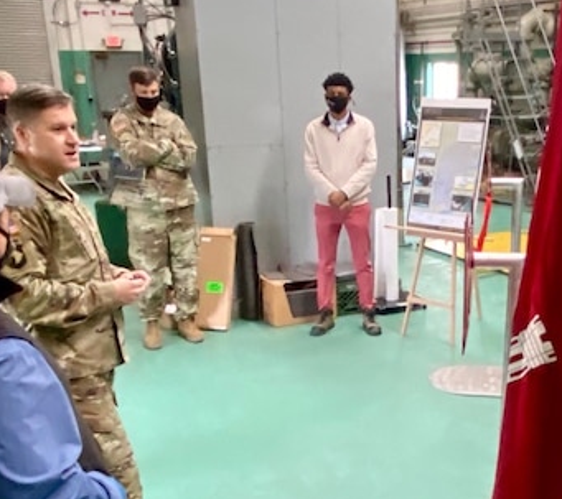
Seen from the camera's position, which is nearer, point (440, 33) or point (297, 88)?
point (297, 88)

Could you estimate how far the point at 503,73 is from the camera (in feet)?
37.8

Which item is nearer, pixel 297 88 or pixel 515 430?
pixel 515 430

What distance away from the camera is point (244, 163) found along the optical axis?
20.4ft

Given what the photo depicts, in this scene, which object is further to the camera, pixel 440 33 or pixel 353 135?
pixel 440 33

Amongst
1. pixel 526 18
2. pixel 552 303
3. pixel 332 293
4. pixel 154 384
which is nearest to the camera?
pixel 552 303

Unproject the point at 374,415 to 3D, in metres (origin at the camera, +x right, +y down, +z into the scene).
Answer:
(0.52, 0.93, 4.24)

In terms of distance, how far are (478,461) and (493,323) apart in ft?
7.45

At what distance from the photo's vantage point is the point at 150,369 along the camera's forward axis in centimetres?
523

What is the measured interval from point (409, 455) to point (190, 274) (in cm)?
264

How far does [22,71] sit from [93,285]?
11.2 meters

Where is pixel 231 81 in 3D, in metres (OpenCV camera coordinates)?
(-0.32, -1.20, 6.11)

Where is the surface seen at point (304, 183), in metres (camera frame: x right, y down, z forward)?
(0.21, -0.50, 6.40)

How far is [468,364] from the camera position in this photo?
4.90 meters

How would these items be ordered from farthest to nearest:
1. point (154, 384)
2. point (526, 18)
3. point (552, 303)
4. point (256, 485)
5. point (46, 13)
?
point (46, 13) > point (526, 18) > point (154, 384) > point (256, 485) > point (552, 303)

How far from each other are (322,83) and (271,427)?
10.1 feet

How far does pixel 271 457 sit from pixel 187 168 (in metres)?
2.53

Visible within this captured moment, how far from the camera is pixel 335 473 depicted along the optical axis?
11.9 ft

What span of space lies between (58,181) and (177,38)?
163 inches

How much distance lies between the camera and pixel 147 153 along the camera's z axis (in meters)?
5.57

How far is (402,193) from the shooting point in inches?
265

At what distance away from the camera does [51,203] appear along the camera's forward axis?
2.52 m

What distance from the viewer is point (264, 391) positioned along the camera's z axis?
473 centimetres
